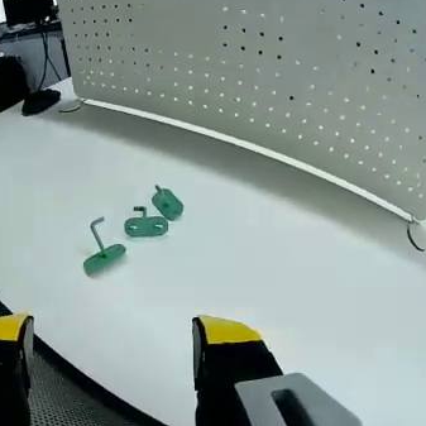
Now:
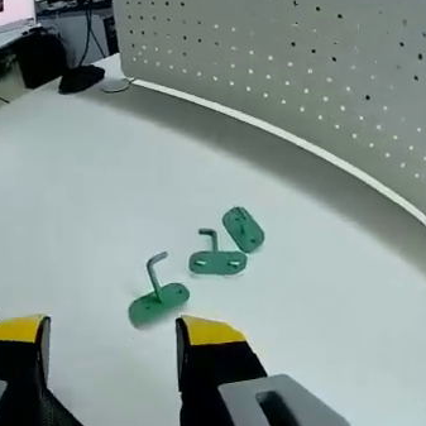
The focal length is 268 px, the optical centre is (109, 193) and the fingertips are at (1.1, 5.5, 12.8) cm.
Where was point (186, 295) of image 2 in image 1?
[123, 250]
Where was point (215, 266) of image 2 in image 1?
[144, 229]
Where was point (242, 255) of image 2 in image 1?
[163, 220]
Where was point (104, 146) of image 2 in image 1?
[60, 155]
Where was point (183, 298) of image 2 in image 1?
[121, 253]
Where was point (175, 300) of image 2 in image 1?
[115, 254]
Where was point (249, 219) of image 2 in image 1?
[172, 196]
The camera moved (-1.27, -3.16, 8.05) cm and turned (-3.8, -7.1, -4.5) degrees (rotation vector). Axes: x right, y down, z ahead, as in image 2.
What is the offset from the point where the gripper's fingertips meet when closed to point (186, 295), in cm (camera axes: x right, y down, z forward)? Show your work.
In image 1: (123, 250)
Lens distortion: too large to triangulate
Depth by eye ≈ 17.6 cm
Right of the camera ≈ 5.5 cm
Down from the camera ≈ 7.3 cm
From the fingertips = (right, down, depth) - fingertips = (5.5, 7.3, 17.6) - (1.1, 5.5, 12.8) = (4.4, 1.8, 4.8) cm
Between the fingers? no
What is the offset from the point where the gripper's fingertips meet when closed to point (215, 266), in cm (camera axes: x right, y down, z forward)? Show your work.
In image 1: (144, 229)
Lens distortion: too large to triangulate
Depth by eye ≈ 18.4 cm
Right of the camera ≈ 7.9 cm
Down from the camera ≈ 5.4 cm
From the fingertips = (right, down, depth) - fingertips = (7.9, 5.4, 18.4) - (1.1, 5.5, 12.8) = (6.8, -0.1, 5.6) cm
Between the fingers? no
